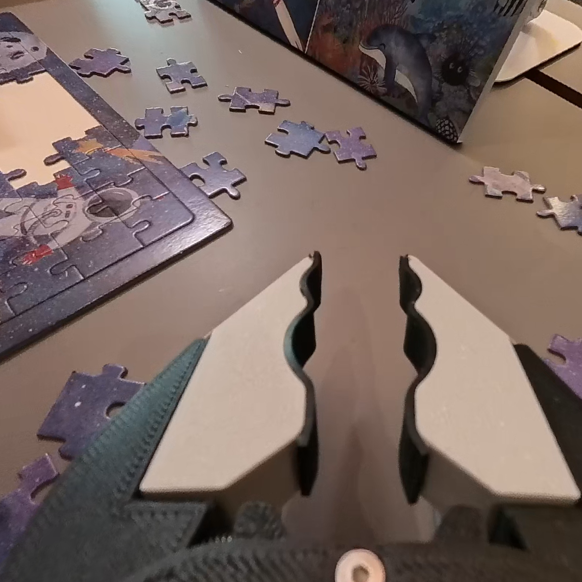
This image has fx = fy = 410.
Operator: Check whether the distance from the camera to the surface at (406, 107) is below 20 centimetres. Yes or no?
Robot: no
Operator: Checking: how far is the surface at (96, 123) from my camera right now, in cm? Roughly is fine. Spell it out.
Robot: twenty-nine centimetres
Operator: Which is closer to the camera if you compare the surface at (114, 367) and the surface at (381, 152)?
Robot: the surface at (114, 367)
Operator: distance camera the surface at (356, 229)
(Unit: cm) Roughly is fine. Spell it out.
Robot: twenty-three centimetres
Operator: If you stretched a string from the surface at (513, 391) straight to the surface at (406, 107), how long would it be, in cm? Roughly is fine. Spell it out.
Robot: twenty-six centimetres
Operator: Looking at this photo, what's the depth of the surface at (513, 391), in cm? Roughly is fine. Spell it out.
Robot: seven centimetres
